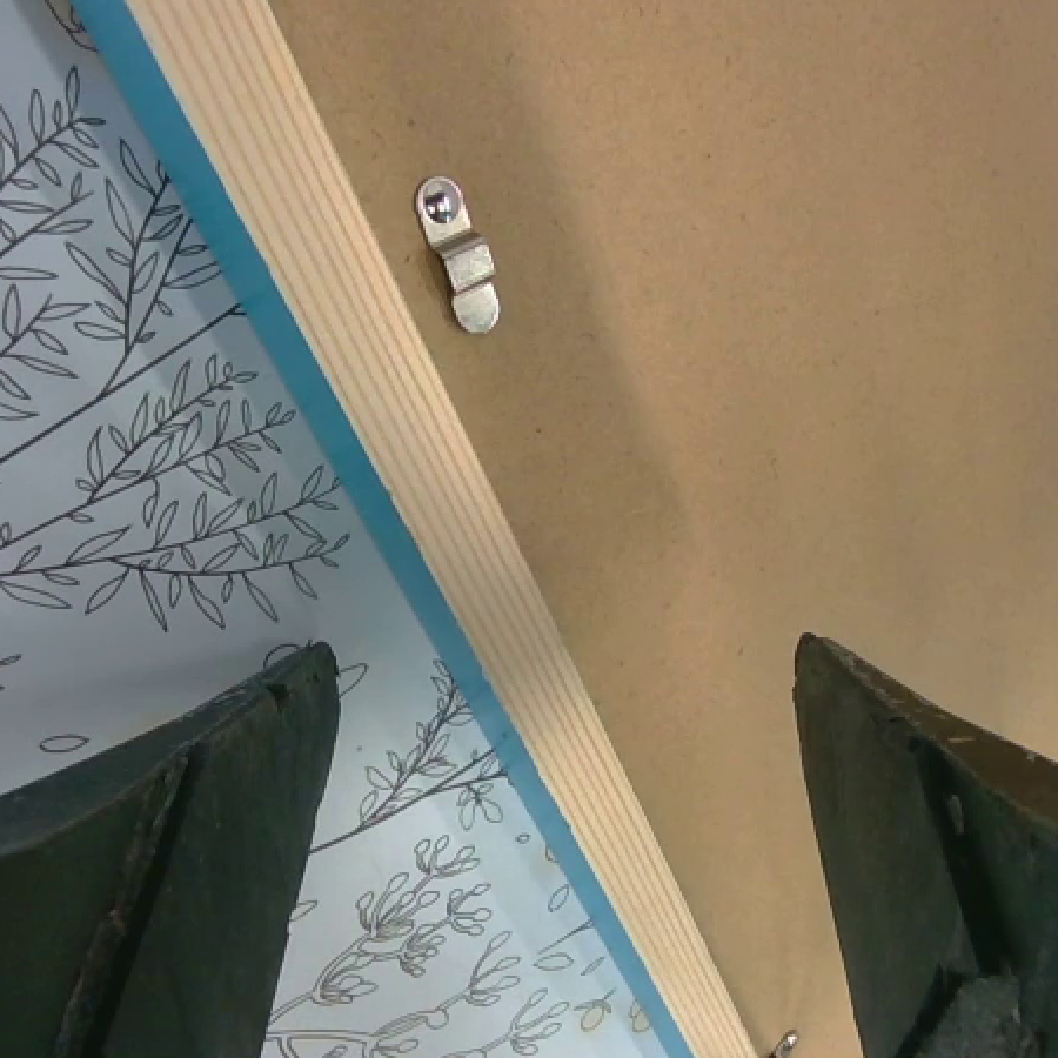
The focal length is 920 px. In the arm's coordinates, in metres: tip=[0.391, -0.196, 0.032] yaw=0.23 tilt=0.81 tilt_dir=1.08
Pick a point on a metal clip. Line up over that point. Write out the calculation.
Metal clip: at (466, 255)
Where the gripper would land: (537, 654)
Offset right in the picture: about -0.010 m
Offset up in the picture: about 0.064 m
Picture right, in the arm's axes = (cos(yaw), sin(yaw)) = (cos(0.23), sin(0.23)) = (0.974, 0.228)
Picture up, in the arm's axes = (-sin(yaw), cos(yaw)) = (-0.228, 0.974)
Move = offset right * picture right + offset up * picture up = -0.010 * (0.974, 0.228) + 0.064 * (-0.228, 0.974) = (-0.024, 0.060) m
Goal = tip + move = (0.391, -0.196) + (-0.024, 0.060) = (0.367, -0.136) m
Distance to move = sqrt((-0.024)^2 + 0.060^2) = 0.065 m
Lined up before the move (within 0.02 m)? 0.065 >= 0.02, so no
